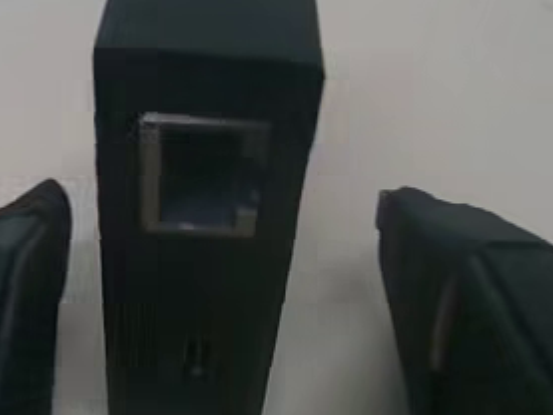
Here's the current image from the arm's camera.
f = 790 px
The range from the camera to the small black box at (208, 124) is 7.0 cm.
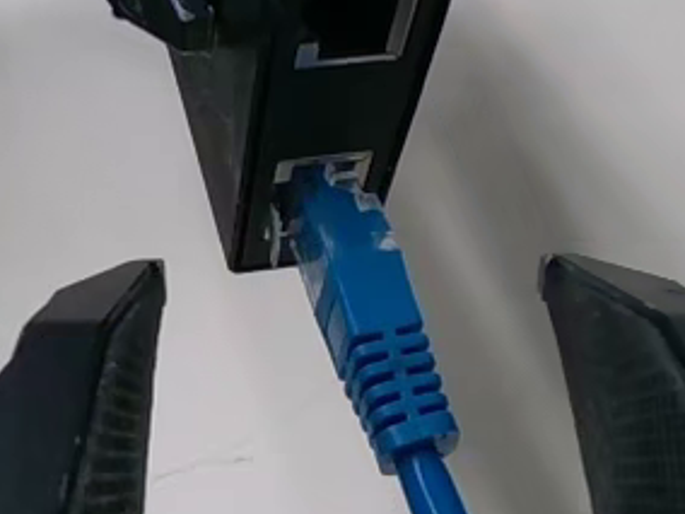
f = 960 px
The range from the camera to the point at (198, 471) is 20.2 cm.
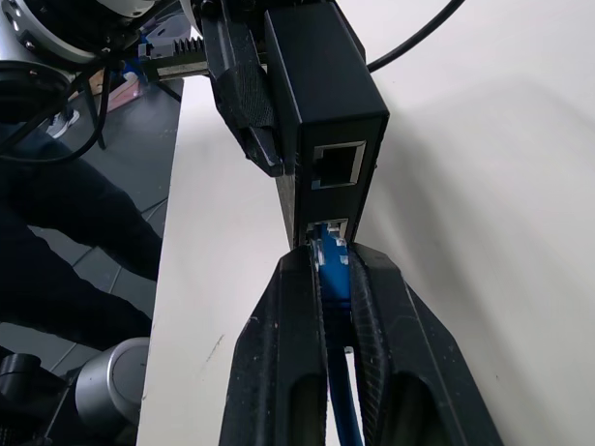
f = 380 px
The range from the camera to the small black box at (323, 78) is 8.7 cm.
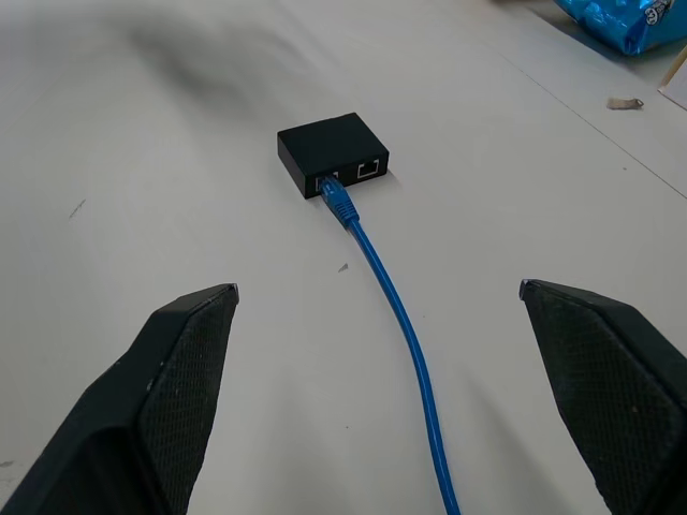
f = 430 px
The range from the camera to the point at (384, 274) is 21.0 cm.
